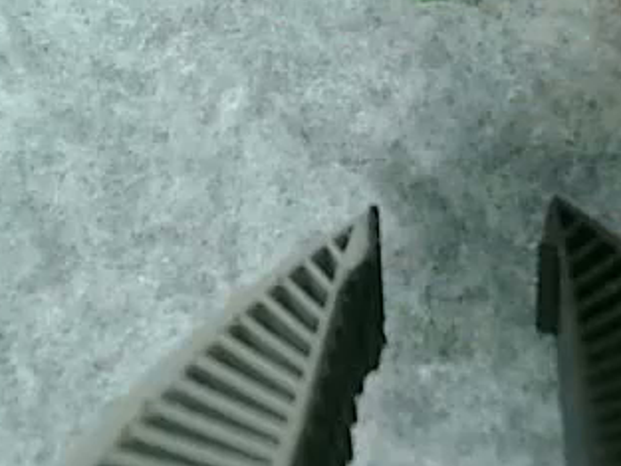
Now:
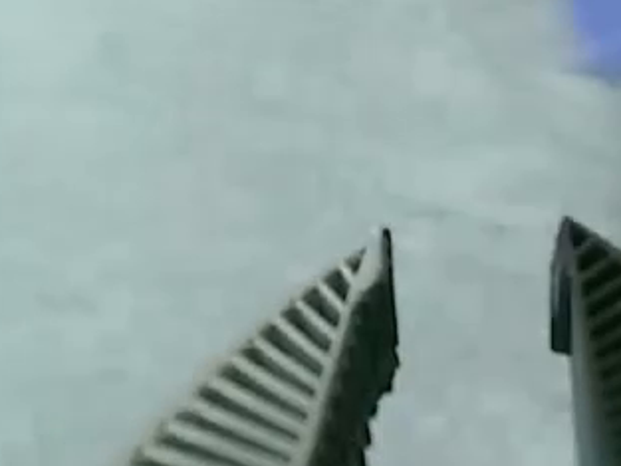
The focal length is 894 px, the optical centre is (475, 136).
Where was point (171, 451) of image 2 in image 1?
on the gripper
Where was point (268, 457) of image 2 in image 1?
on the gripper
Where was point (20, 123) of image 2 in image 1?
out of view
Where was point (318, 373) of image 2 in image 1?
on the gripper
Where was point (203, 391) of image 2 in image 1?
on the gripper
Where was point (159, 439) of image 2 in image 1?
on the gripper
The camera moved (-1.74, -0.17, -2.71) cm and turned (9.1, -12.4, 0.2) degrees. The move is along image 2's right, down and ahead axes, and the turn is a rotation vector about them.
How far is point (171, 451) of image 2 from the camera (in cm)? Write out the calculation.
Same point in image 1: it moves with the camera, so can't triangulate
Depth ≈ 8.6 cm
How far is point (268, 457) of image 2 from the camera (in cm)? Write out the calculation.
Same point in image 1: it moves with the camera, so can't triangulate
Depth ≈ 8.5 cm
